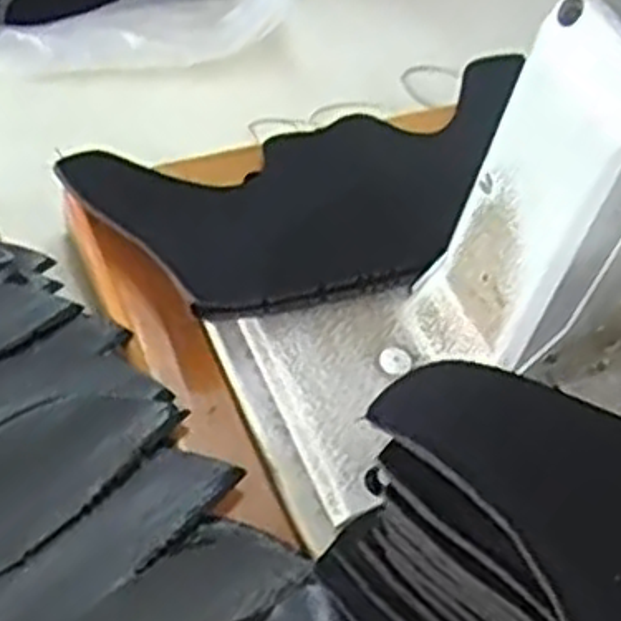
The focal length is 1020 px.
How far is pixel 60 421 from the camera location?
14.17 inches

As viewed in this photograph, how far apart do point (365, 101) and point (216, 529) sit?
0.925 ft

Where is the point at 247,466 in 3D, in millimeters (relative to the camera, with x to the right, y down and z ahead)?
(-22, 55, 366)

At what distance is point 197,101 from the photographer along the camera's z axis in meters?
0.528

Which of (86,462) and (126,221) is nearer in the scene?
(86,462)

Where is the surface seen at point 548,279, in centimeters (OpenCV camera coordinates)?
(7.6, -1.0, 33.1)

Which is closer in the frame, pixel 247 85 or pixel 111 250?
pixel 111 250

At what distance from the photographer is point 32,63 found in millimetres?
528

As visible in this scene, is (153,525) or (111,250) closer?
(153,525)

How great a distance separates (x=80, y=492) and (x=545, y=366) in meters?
0.168

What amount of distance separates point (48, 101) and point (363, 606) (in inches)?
13.00

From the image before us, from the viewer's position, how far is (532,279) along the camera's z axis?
339mm

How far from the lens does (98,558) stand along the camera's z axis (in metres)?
0.326

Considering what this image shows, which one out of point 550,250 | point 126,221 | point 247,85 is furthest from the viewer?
point 247,85

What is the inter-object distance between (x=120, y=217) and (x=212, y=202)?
0.045m

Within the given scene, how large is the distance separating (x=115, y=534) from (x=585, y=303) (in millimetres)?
171

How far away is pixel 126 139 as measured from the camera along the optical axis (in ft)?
1.666

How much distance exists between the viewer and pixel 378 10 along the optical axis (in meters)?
0.604

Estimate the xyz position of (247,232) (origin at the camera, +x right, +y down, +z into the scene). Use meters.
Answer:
(-0.026, -0.033, 0.427)

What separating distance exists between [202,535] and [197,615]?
0.101ft

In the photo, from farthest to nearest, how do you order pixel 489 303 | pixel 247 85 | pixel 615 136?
pixel 247 85
pixel 489 303
pixel 615 136

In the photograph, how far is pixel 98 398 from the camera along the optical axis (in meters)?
0.370

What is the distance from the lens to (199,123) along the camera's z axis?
1.711 ft
